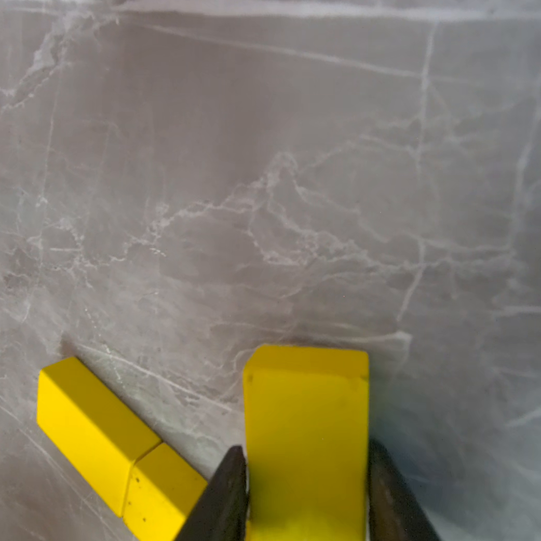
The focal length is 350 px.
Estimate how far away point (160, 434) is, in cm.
14.4
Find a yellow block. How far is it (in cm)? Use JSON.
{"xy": [306, 387], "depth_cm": 8.4}
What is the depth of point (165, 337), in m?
0.133
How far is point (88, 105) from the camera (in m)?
0.132
